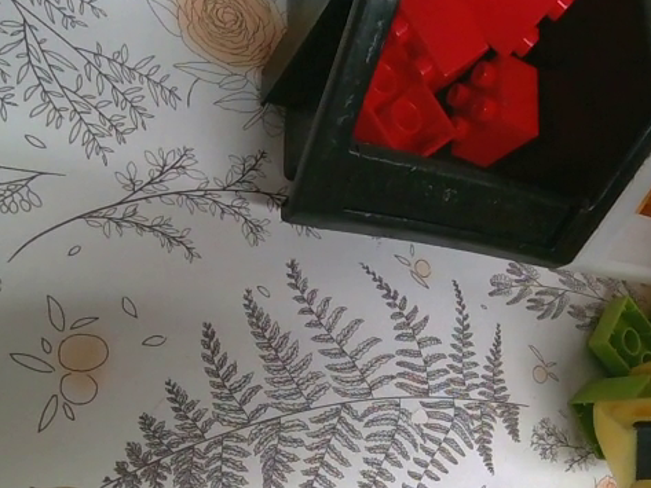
(1) If the camera had to dodge the green lego at (624, 340), which way should it dodge, right or left?
Solution: Left
(2) If I push the green lego at (624, 340) from its left side, will it move away from the centre or toward the centre of the photo?
Solution: Away from the centre
(3) Cropping away the upper part of the picture bit by bit, which of the red lego at (496, 106) or the green lego at (624, 340) is the last to remain?
Solution: The green lego
